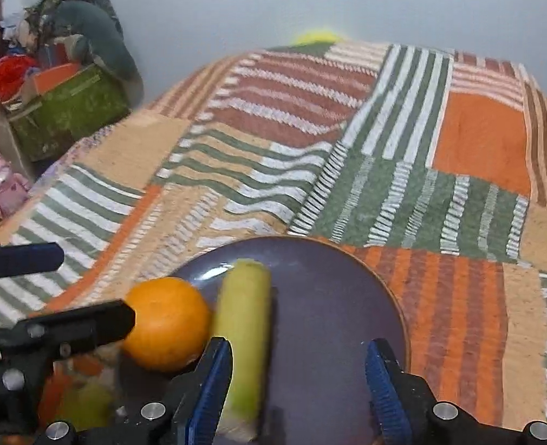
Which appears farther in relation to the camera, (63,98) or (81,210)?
(63,98)

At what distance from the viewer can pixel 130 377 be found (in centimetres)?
19.4

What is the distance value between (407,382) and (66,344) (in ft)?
0.367

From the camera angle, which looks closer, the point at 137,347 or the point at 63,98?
the point at 137,347

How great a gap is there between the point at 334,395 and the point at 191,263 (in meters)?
0.149

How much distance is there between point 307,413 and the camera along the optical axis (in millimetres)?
162

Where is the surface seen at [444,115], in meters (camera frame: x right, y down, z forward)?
(0.209, -0.141, 0.366)

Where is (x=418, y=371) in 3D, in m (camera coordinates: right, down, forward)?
(0.086, 0.087, 0.171)

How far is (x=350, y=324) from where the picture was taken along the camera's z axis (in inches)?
7.77

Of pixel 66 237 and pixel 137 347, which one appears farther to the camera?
pixel 66 237

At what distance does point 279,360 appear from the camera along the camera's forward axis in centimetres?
19.2

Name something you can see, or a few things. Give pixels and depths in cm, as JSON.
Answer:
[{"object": "green box", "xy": [69, 116], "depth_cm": 119.6}, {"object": "purple plate", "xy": [332, 296], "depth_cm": 21.5}]

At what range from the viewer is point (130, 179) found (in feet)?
1.251

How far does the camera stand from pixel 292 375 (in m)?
0.182

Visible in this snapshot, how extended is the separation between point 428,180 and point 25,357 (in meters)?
0.342

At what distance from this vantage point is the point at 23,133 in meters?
1.212

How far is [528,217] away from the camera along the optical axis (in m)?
0.270

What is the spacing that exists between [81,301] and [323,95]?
1.218 feet
